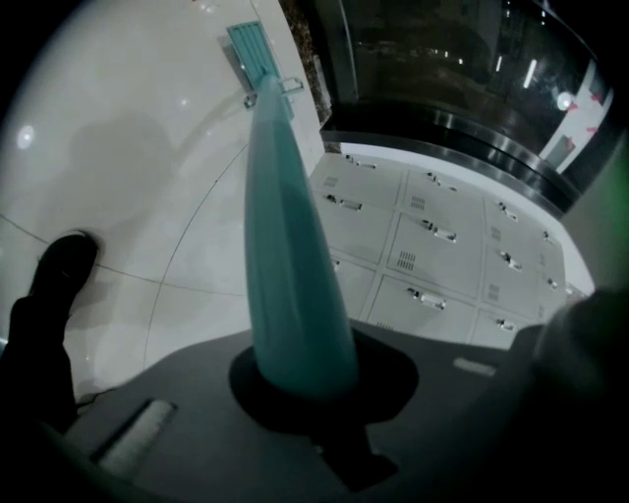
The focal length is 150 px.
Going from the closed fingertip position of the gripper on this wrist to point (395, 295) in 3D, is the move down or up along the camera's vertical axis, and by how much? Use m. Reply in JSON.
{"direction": "down", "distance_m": 0.110}

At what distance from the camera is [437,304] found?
440 millimetres

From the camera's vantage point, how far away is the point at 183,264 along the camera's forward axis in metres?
0.336

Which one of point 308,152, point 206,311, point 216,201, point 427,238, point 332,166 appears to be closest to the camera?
point 216,201

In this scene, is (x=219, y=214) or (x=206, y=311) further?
(x=206, y=311)

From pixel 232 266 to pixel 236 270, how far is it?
2.8 cm

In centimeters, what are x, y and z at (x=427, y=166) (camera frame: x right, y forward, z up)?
(59.5, 61.5, 44.9)

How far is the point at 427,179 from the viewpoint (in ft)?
1.994

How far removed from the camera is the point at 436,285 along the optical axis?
0.461 metres

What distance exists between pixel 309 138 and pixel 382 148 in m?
0.391

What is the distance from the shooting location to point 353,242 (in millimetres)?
597

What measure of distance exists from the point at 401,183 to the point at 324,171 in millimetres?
404

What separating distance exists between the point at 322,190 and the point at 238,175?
1.395 feet

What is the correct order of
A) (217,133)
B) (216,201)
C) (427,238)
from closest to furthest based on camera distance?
(217,133), (216,201), (427,238)

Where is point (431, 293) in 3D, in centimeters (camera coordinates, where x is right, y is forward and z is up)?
(43.5, 45.8, -15.9)

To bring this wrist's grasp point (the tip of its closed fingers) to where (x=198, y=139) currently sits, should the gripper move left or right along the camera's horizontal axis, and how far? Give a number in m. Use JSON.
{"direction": "left", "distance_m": 0.284}

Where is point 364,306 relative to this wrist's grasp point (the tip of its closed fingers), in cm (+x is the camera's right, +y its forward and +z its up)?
(17.1, 39.9, -14.9)

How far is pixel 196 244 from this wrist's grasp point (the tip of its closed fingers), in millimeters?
431

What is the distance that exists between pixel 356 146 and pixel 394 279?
0.713 m

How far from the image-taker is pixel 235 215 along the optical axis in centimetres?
45.1

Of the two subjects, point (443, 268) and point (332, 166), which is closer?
point (443, 268)

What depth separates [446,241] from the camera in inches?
19.66

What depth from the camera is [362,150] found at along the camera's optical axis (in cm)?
71.6

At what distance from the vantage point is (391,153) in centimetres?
65.9

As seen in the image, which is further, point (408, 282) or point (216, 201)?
point (408, 282)

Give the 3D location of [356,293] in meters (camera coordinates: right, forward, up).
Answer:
(0.154, 0.530, -0.159)

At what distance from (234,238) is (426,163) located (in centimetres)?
96.6
